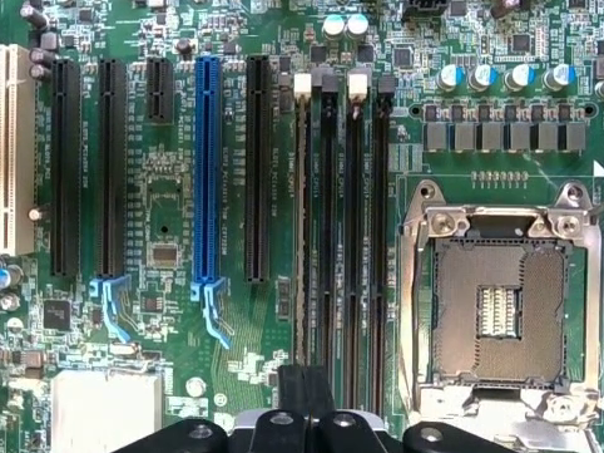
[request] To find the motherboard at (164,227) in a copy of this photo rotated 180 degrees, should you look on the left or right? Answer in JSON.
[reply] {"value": "right"}
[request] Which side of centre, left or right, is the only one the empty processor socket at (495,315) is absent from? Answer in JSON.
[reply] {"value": "left"}
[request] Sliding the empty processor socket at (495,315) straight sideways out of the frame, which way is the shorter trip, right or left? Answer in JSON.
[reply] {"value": "right"}
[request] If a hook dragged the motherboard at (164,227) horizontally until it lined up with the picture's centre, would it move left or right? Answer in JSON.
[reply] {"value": "right"}
